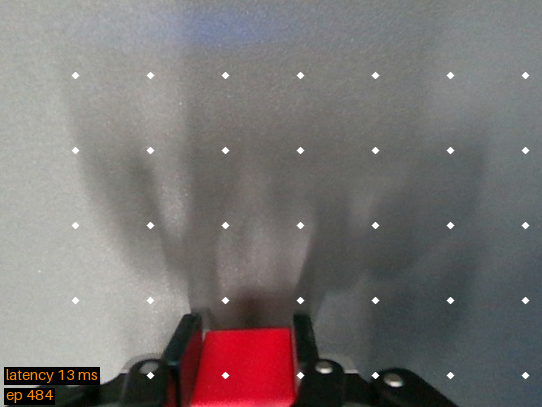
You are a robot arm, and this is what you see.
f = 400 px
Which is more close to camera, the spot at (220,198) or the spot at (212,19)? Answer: spot at (212,19)
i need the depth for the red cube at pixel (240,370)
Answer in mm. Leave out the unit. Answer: 134
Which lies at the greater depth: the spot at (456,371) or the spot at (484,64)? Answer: spot at (456,371)
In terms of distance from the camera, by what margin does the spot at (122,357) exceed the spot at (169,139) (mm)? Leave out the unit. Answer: 32
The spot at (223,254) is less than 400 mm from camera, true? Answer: yes
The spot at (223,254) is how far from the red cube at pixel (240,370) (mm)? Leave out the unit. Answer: 41
